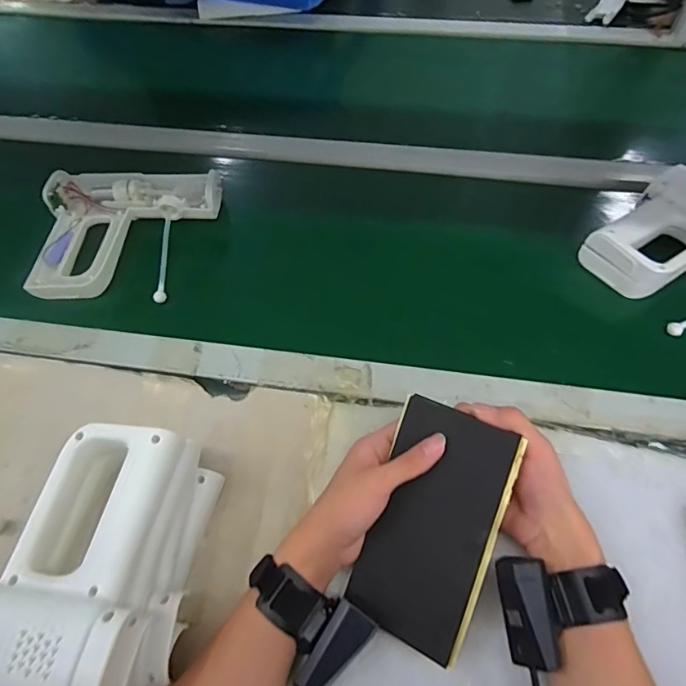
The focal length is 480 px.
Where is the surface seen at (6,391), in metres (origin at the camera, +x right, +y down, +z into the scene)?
(-0.358, 0.050, 0.502)

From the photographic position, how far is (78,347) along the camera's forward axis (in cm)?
52.5

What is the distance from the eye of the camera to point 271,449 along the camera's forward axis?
0.478m

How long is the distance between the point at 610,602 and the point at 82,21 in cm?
125.6

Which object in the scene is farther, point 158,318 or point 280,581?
point 158,318

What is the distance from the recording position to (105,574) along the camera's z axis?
33.1cm

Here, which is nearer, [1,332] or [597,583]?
[597,583]

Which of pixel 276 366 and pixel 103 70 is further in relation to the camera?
pixel 103 70

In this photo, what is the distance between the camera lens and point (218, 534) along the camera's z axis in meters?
0.436

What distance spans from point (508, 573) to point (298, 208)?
46.5 centimetres

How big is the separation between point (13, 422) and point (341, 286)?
1.359ft

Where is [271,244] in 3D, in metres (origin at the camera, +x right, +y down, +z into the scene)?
(-0.093, -0.128, 0.608)

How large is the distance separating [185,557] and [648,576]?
0.386 meters

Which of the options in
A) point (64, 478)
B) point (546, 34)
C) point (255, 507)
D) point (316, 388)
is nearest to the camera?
point (64, 478)

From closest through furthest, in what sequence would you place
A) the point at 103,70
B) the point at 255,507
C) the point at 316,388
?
the point at 255,507
the point at 316,388
the point at 103,70

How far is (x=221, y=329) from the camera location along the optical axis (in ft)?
1.938

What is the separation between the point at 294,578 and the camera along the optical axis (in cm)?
36.3

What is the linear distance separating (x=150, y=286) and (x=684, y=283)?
644 mm

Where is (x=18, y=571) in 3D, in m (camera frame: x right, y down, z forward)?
(-0.224, 0.155, 0.332)

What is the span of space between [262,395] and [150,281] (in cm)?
20.0

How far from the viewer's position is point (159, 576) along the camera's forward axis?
377 millimetres

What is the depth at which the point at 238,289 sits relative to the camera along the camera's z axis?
59.5 cm

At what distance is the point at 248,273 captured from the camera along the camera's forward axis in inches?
23.56
